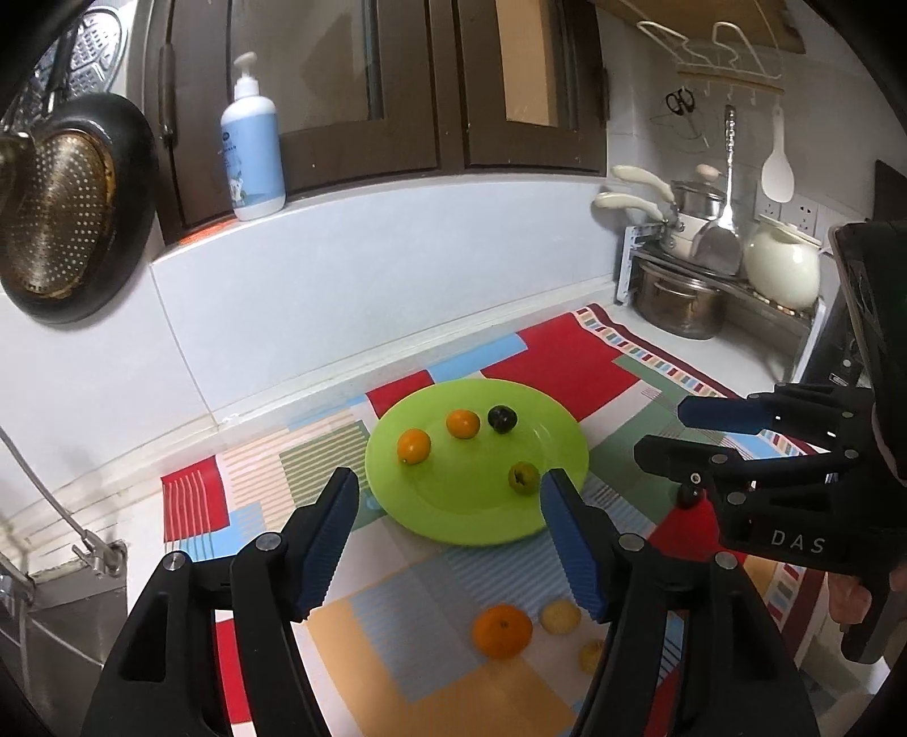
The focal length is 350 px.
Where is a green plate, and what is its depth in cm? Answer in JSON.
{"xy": [458, 497], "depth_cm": 30.4}
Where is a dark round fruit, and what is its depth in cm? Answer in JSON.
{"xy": [502, 418], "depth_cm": 35.6}
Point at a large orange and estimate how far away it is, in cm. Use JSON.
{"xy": [502, 630], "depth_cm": 17.9}
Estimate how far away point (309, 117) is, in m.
0.30
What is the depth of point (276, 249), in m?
0.30
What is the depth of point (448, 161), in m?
0.41
